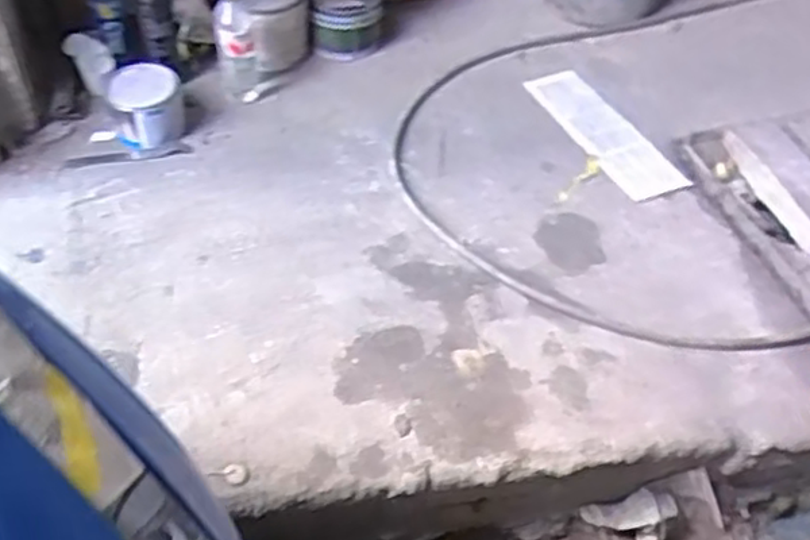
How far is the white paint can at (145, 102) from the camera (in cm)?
157.7
